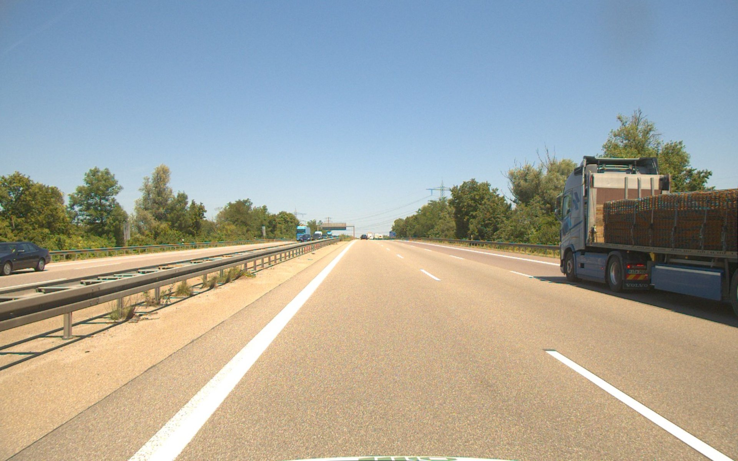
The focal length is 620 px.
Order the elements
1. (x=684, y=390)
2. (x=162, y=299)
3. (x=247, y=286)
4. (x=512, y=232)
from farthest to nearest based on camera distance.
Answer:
(x=512, y=232), (x=247, y=286), (x=162, y=299), (x=684, y=390)

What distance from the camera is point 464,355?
25.3ft

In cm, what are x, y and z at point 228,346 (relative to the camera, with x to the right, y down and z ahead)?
(-193, 150, 816)

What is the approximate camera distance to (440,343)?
28.1ft

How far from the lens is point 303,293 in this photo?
1513 cm

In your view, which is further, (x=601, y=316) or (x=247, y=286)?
(x=247, y=286)

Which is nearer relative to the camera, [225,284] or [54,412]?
[54,412]

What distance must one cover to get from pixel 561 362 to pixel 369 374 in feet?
7.82

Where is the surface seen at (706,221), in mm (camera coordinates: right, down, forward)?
(6938, -97, 12983)

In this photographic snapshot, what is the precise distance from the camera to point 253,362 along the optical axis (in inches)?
285

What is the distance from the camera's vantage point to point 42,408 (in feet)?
17.6

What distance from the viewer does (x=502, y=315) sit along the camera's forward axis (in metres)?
11.6

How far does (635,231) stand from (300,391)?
12916 mm

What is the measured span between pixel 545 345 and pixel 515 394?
9.24 feet

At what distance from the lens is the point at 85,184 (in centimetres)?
7120

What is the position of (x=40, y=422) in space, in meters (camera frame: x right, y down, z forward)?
(-2.69, 1.50, 4.98)

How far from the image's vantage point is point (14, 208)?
164 ft

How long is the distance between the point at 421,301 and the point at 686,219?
6.14 metres

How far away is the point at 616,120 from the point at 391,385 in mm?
60464

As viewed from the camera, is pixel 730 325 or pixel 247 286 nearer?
pixel 730 325

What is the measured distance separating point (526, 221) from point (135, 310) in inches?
2281

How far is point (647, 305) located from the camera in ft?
44.1

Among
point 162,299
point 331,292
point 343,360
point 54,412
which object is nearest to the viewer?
point 54,412
